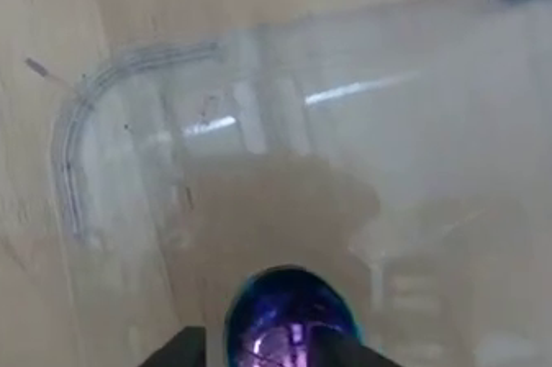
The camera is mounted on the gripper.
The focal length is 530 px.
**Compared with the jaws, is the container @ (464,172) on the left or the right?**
right

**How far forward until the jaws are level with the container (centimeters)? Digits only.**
3

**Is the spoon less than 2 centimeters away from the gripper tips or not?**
Yes.

